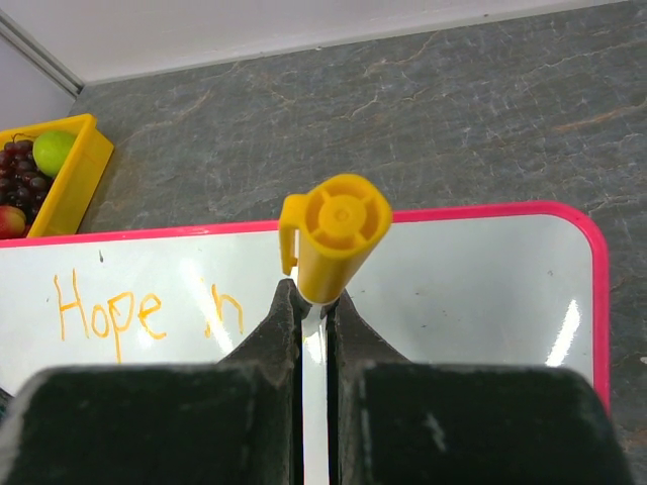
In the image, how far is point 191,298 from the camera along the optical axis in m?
0.23

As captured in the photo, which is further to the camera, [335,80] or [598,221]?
[335,80]

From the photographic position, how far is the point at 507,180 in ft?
1.23

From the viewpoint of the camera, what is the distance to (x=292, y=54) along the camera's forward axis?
0.58 meters

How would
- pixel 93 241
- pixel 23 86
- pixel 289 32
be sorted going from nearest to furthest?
pixel 93 241 → pixel 289 32 → pixel 23 86

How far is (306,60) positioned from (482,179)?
0.32 meters

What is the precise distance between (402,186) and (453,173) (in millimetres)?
52

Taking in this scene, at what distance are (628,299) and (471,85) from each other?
269 millimetres

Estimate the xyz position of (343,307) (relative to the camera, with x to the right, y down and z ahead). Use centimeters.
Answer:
(0.6, 1.8, 11.1)

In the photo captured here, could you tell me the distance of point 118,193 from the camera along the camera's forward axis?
1.924 feet

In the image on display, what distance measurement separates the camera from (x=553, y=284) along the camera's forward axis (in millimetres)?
170

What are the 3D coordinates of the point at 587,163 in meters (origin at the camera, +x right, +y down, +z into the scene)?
(0.240, -0.072, 0.353)

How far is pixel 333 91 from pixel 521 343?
422 millimetres

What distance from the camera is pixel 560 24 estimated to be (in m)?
0.43

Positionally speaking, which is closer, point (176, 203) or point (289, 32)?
point (176, 203)

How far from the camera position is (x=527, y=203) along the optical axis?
16.8 centimetres

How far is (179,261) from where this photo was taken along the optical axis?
0.23 metres

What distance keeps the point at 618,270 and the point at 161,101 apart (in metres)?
0.66

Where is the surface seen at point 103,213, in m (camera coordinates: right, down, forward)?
(-0.322, -0.044, 0.579)

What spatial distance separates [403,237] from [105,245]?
18.7 centimetres

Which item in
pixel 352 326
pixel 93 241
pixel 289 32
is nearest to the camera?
pixel 352 326

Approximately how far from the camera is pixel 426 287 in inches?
7.43

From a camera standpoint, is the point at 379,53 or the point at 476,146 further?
the point at 379,53
